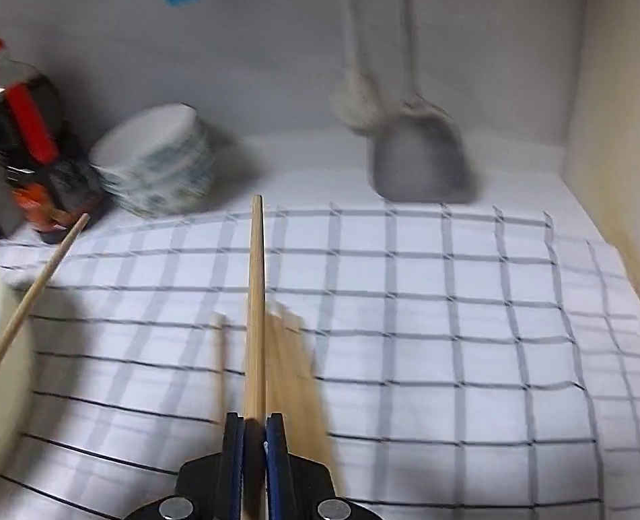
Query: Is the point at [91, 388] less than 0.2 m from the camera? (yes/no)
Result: No
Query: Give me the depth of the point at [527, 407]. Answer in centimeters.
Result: Maybe 22.8 cm.
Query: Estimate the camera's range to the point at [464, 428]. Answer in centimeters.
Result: I'd estimate 22.6 cm.
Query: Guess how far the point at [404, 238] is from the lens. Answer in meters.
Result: 0.341 m from the camera.
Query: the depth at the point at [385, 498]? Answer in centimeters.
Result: Depth: 19.9 cm.
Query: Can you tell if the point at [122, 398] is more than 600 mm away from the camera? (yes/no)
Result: No
